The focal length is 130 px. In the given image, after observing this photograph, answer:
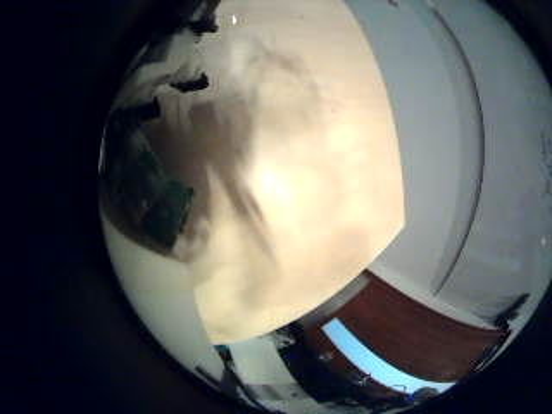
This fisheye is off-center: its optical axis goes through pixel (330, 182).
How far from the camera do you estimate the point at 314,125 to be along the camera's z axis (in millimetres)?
98

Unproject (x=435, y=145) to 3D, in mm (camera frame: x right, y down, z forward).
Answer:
(446, -157, 446)

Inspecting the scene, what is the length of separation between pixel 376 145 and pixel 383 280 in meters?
1.454

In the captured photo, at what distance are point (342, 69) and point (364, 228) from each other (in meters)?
0.179

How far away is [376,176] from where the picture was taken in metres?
0.150

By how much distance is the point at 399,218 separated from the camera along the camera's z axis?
0.200 meters

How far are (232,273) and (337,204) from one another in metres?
0.110

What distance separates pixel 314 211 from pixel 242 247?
2.55 inches

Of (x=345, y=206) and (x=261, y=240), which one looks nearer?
(x=261, y=240)

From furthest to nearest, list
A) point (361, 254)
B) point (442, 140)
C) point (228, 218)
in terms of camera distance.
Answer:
point (442, 140)
point (361, 254)
point (228, 218)

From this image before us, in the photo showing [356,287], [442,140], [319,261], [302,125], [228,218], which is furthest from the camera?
[356,287]

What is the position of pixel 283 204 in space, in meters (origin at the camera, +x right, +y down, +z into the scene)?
(-0.036, 0.016, 0.092)

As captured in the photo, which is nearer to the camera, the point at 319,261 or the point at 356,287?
the point at 319,261

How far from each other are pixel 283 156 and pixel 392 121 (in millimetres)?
153

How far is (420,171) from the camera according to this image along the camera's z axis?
1.811 ft

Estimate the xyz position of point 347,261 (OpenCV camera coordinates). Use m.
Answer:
(0.020, 0.096, 0.141)

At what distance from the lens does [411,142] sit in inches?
20.87

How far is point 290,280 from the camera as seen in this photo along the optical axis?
0.333ft

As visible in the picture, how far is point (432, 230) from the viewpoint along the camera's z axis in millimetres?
593

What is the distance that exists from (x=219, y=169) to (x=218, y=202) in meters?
0.021

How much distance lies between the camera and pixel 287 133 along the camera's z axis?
87 millimetres

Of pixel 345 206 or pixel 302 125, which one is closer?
pixel 302 125

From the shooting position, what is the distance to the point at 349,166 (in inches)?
4.85
